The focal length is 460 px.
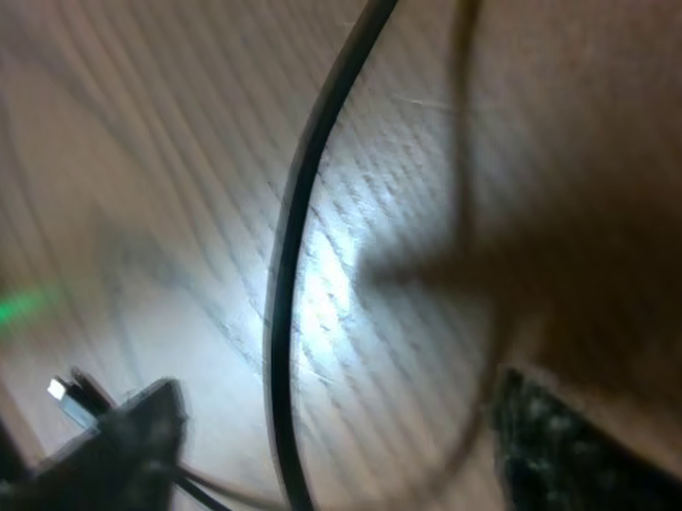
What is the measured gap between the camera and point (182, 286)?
14.9 centimetres

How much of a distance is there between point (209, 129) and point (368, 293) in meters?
0.063

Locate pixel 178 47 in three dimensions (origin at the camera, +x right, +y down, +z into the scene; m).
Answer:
(-0.045, -0.058, 0.125)

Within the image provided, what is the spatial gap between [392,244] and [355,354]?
34 mm

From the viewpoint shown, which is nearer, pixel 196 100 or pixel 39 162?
pixel 196 100

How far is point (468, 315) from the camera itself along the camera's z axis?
110 millimetres

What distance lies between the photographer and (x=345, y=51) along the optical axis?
0.106 m

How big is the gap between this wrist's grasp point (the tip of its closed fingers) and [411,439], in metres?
0.042

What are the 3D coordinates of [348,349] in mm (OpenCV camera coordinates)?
(2, 26, 128)

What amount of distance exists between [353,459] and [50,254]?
0.454 feet

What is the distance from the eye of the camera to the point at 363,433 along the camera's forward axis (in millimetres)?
133

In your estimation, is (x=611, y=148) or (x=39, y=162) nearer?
(x=611, y=148)

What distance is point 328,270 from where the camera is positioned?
0.123 meters

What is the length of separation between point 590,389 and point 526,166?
5.1 centimetres

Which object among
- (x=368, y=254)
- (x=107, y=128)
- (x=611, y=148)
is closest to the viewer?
(x=611, y=148)

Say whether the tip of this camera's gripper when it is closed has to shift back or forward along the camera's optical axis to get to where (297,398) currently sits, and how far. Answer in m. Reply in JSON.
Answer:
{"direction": "forward", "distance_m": 0.046}

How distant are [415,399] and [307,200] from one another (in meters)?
0.060

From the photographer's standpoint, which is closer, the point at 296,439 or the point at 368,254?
the point at 368,254

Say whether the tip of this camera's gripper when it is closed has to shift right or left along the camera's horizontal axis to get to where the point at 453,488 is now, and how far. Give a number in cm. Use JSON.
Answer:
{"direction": "right", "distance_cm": 3.4}

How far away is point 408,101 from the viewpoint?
0.338ft

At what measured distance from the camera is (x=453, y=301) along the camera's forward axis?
0.364ft

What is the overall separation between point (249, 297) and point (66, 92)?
0.093m

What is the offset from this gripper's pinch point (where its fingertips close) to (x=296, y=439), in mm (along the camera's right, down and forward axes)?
(-11, 24, 51)

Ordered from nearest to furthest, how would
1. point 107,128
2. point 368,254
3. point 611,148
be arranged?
point 611,148 → point 368,254 → point 107,128

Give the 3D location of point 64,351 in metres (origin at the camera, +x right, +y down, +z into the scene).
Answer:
(-0.117, 0.041, 0.191)

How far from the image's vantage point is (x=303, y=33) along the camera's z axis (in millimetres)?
109

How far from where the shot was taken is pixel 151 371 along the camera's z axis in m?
0.168
